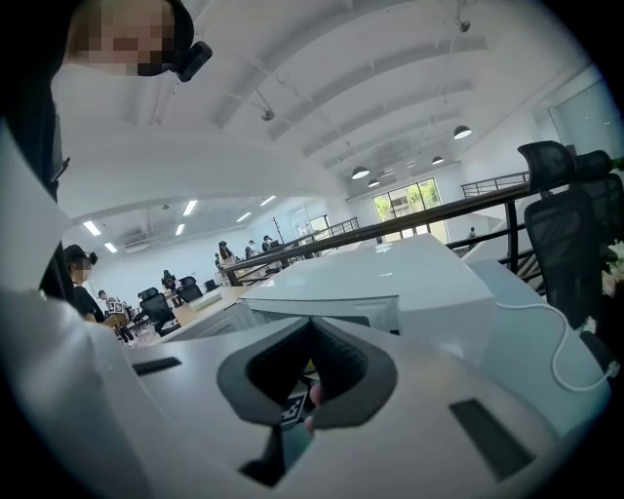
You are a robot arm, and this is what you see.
How far is the white microwave near (390, 284) from me, looking through this camera? Round it. Use a full sentence. The estimated depth of the white microwave near (390, 284) from the camera is 18 cm.
is the camera less than 500 cm away from the surface at (287, 126)
Reply YES or NO. YES.
For the surface at (396, 177) and the surface at (435, 211), how much farther from the camera is the first? Round it. Use a full sentence. The depth of the surface at (396, 177) minus the depth of the surface at (435, 211) comes out to 453 cm.
Please verify whether the lens is less than 200 cm from the surface at (297, 147). Reply YES or NO. NO.
